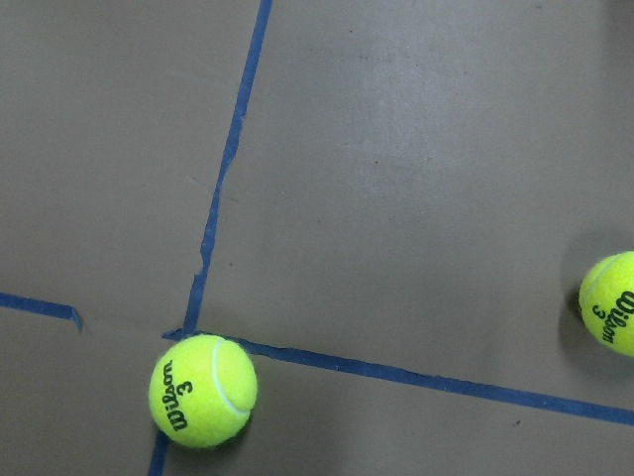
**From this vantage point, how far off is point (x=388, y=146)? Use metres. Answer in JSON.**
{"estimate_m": 0.363}

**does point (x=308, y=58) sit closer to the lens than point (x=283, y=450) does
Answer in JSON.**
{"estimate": false}

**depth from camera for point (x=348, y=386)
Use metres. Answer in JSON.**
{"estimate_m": 0.330}

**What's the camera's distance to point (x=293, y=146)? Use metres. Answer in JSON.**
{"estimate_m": 0.365}

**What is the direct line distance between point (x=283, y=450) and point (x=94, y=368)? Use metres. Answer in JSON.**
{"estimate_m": 0.152}

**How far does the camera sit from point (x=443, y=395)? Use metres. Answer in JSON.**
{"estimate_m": 0.327}

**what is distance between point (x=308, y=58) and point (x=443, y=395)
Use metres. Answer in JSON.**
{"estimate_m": 0.283}

